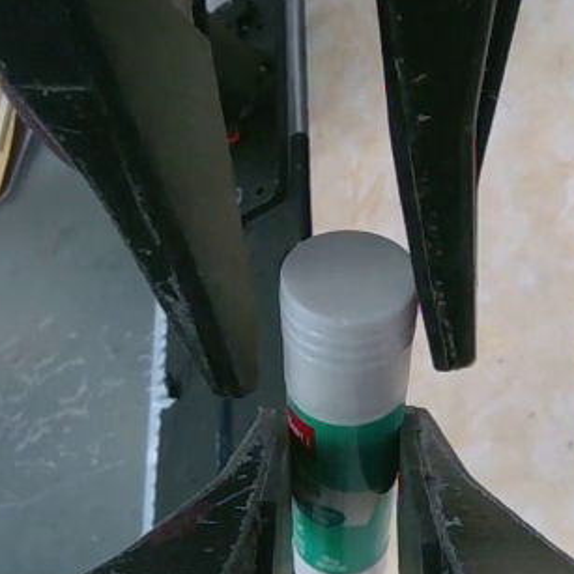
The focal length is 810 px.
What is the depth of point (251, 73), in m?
0.525
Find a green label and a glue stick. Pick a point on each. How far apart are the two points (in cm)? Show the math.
Green label: at (343, 455), depth ≈ 12.8 cm
Glue stick: at (348, 296), depth ≈ 11.0 cm
Gap in the image plane ≈ 2.5 cm
Depth gap = 12.8 − 11.0 = 1.8 cm
Total distance = √(gap in the image plane² + depth gap²) = √(2.5² + 1.8²) = 3.1 cm
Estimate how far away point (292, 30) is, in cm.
54.9
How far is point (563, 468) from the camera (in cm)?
33.1
